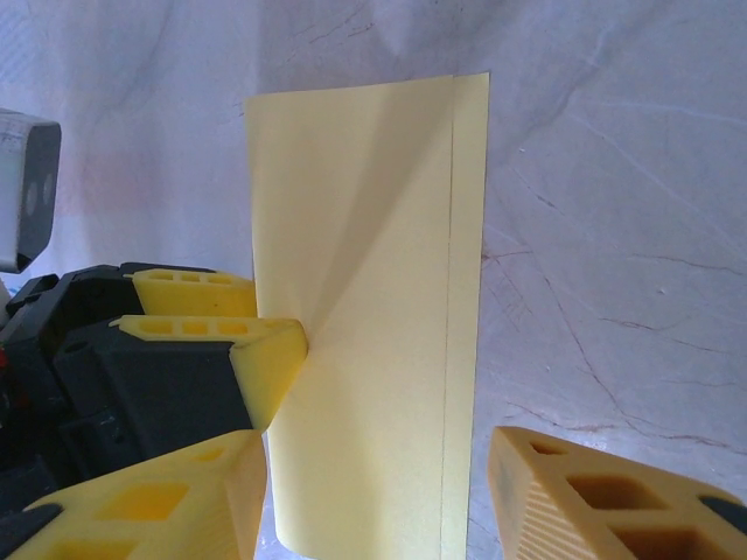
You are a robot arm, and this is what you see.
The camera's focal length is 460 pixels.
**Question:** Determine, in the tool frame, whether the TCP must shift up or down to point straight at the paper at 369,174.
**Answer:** up

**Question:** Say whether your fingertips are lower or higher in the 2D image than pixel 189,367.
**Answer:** lower

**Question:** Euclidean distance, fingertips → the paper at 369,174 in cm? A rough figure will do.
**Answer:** about 9 cm

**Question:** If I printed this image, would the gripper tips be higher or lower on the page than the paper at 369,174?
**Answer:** lower

